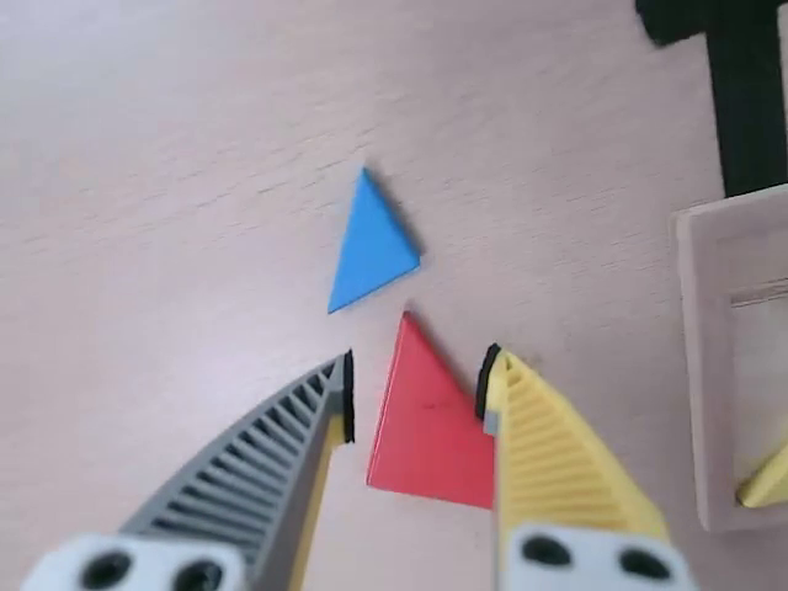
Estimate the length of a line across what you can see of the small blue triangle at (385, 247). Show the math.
Real span ≈ 2.5 cm
Edges: (343, 238), (420, 255)
Span in the image = √((420 - 343)² + (255 - 238)²) = 79 px
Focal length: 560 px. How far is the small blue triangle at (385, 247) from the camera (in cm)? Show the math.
Distance from the camera = focal length × real span / span in the image = 560 × 2.5 / 79 = 17.7 cm
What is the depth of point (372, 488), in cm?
21.1
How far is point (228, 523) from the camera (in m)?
0.081
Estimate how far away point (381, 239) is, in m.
0.173
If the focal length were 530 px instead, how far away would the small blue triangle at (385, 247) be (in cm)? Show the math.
Distance from the camera = focal length × real span / span in the image = 530 × 2.5 / 79 = 16.8 cm
